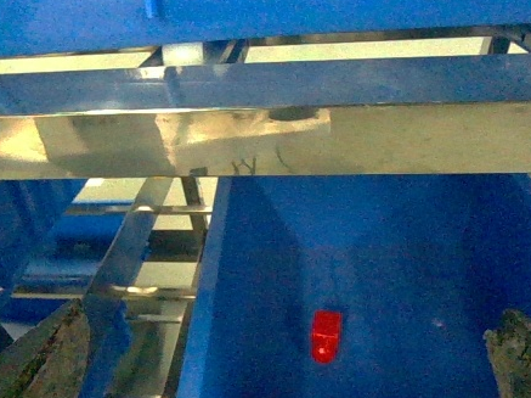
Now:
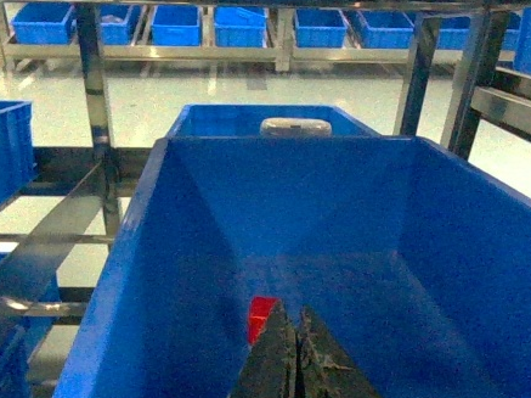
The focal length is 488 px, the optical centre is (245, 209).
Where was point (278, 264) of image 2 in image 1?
[342, 258]
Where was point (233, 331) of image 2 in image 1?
[298, 336]
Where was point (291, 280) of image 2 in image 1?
[352, 278]
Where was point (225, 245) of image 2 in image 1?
[292, 238]
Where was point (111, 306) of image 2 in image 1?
out of view
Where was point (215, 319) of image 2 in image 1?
[282, 322]
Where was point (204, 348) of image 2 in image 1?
[273, 355]
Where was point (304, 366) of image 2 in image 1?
on the gripper
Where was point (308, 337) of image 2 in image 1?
on the gripper
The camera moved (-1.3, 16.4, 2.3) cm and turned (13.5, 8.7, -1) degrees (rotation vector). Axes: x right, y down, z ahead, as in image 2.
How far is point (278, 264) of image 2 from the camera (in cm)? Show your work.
In image 1: (342, 258)
Lens distortion: small
Without the rotation = (342, 258) rotated by (-13.5, -8.7, 1) degrees = (268, 378)
Parallax in y = 378 - 264 = 114 px
Pixels from centre = 378 - 209 = 169 px
Depth = (focal length · move down - pixels from centre · move ahead) / parallax = (488 · 16.4 - 169 · 2.3) / 114 = (8003.2 - 388.7) / 114 = 7614.5 / 114 = 66.8 cm
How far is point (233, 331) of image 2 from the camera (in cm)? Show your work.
In image 1: (298, 336)
Lens distortion: small
Without the rotation = (298, 336) rotated by (-13.5, -8.7, 1) degrees = (221, 469)
Parallax in y = 469 - 331 = 138 px
Pixels from centre = 469 - 209 = 260 px
Depth = (focal length · move down - pixels from centre · move ahead) / parallax = (488 · 16.4 - 260 · 2.3) / 138 = (8003.2 - 598) / 138 = 7405.2 / 138 = 53.7 cm
